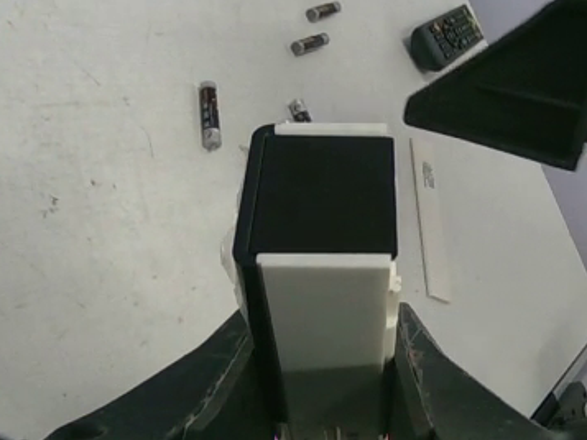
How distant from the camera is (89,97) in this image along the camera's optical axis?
0.343m

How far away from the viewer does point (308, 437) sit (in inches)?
5.11

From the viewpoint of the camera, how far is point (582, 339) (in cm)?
68.8

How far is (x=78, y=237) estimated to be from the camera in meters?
0.309

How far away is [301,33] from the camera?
1.643 feet

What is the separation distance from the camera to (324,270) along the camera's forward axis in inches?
3.48

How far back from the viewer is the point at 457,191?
593mm

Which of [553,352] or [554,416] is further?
[553,352]

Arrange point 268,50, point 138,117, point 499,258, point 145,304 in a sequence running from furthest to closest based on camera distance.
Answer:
point 499,258 > point 268,50 > point 138,117 > point 145,304

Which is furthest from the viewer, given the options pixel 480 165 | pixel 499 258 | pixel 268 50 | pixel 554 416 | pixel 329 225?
pixel 480 165

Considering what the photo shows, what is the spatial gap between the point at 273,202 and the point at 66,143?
0.840 feet

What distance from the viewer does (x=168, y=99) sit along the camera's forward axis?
1.250 ft

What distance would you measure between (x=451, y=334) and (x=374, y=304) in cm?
43.2

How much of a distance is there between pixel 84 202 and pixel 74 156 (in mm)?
24

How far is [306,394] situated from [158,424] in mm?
44

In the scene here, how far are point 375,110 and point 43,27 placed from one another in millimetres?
280

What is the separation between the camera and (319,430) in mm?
127

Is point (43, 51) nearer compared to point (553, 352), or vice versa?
point (43, 51)

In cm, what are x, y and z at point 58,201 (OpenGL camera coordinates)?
(-10.8, 0.9, -30.9)

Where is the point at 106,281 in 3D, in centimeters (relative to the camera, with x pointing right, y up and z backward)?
(-8.7, -2.9, -31.1)

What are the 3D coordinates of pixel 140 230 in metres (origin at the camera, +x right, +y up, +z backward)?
(-0.076, -0.006, -0.335)

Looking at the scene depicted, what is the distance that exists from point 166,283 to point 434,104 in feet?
0.526
